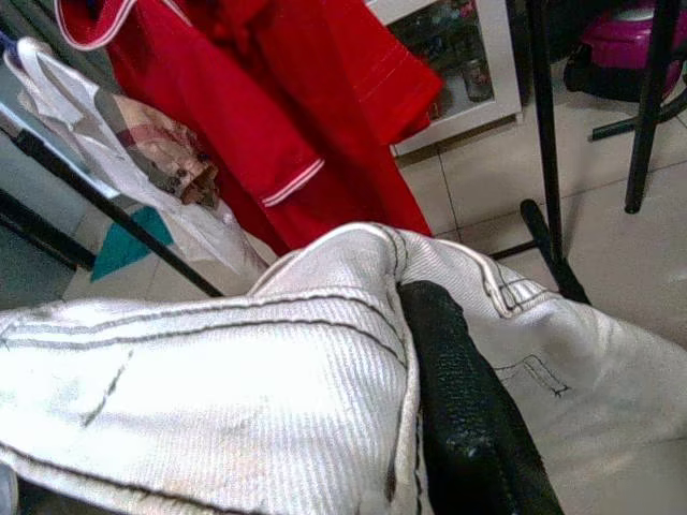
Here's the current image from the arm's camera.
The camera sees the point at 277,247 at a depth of 68.4 centimeters.
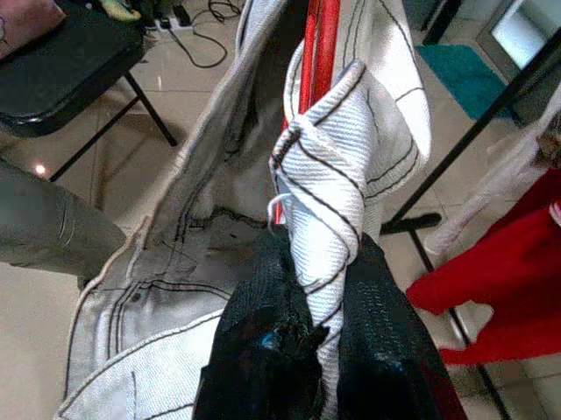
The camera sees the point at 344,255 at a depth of 6.4 centimeters.
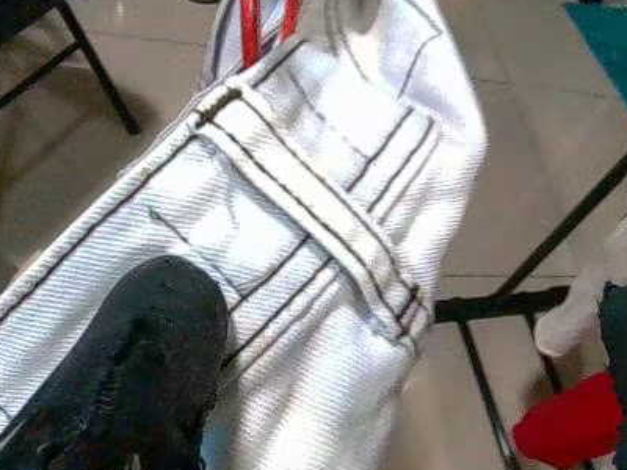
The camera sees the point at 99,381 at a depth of 7.0 centimeters.
